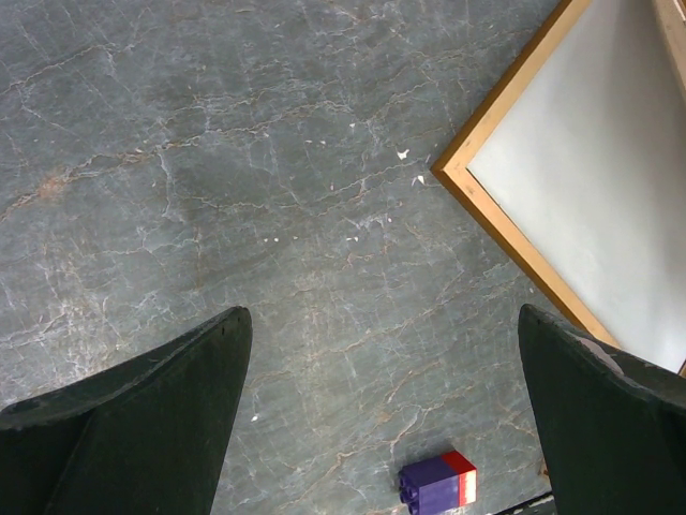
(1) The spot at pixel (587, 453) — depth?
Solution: About 9.3 centimeters.
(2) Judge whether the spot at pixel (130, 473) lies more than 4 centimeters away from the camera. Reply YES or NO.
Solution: YES.
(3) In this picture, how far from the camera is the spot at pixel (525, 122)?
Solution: About 39.5 centimeters.
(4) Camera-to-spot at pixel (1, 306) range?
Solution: About 28.5 centimeters.
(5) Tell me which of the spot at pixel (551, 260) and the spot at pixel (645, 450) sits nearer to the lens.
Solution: The spot at pixel (645, 450).
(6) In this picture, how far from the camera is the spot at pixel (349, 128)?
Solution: About 34.2 centimeters.
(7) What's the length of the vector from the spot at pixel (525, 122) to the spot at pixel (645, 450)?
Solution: About 37.5 centimeters.
